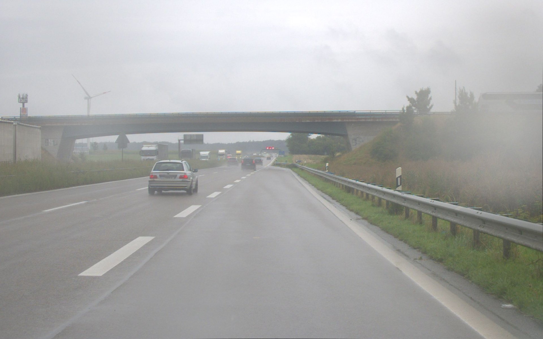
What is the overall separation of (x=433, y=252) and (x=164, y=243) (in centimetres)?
464

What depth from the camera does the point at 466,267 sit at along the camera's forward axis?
13.2 meters

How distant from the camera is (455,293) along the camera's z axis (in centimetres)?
1110

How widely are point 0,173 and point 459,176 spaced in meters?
17.8

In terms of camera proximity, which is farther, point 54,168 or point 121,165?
point 121,165

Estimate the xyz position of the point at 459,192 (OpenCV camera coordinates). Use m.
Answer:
(6.75, 0.92, 34.44)

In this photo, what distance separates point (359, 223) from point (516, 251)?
967 centimetres

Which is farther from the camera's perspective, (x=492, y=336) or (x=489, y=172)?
(x=489, y=172)

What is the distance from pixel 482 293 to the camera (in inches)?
446

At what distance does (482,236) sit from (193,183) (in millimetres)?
22312

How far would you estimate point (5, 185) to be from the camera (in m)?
36.4

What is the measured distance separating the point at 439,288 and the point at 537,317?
7.61 feet

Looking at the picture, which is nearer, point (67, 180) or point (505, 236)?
point (505, 236)

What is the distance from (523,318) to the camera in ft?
31.0

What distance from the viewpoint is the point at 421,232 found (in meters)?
19.7

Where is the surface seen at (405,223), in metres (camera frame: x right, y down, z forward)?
(3.07, 1.28, 21.83)

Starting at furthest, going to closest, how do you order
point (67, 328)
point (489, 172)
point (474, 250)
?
point (489, 172), point (474, 250), point (67, 328)

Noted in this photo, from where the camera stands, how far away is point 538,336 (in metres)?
8.52

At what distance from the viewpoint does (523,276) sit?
12.0 meters

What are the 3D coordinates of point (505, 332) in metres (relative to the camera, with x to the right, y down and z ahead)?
(2.10, 1.48, 8.64)

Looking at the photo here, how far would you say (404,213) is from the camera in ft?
83.3

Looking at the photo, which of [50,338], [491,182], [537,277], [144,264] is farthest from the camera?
[491,182]

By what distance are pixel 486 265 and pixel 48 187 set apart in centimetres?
3270
